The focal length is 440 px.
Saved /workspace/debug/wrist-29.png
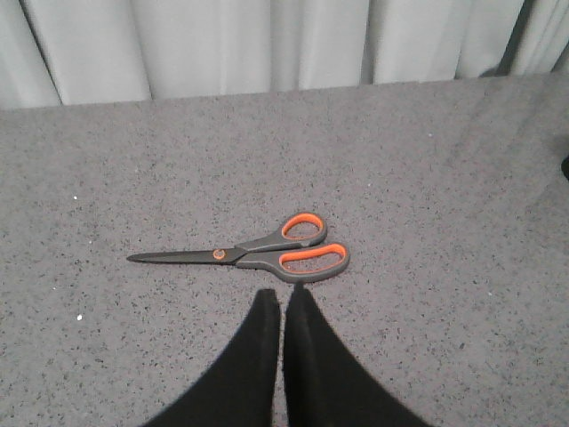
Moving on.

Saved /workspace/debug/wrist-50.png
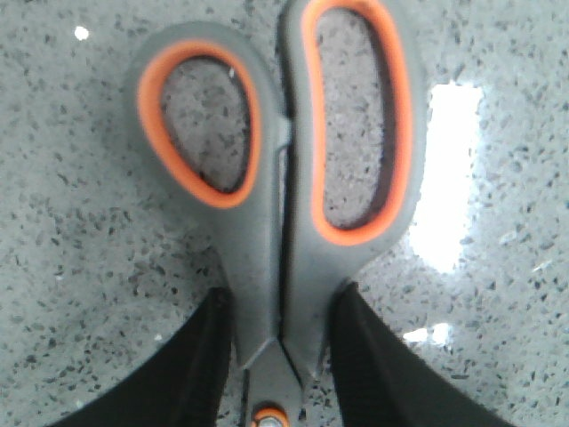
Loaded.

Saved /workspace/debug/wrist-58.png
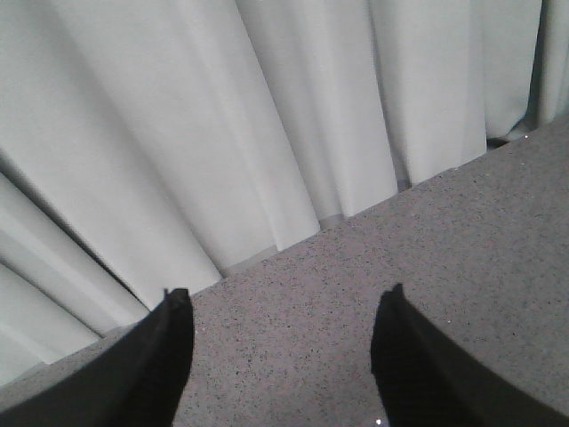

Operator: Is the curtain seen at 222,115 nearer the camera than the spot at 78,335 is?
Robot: Yes.
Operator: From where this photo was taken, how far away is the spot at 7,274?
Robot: I'd say 48 cm.
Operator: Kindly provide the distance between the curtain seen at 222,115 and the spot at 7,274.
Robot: Around 29 cm.
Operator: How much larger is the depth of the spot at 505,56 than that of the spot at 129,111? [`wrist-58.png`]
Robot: Depth difference is 16 cm.
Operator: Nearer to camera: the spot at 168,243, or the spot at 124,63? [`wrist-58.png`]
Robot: Going with the spot at 124,63.
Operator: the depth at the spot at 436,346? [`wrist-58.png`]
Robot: It's about 9 cm away.
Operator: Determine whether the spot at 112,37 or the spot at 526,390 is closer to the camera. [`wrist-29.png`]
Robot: the spot at 526,390
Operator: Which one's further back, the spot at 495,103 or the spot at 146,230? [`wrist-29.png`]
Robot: The spot at 495,103 is further.
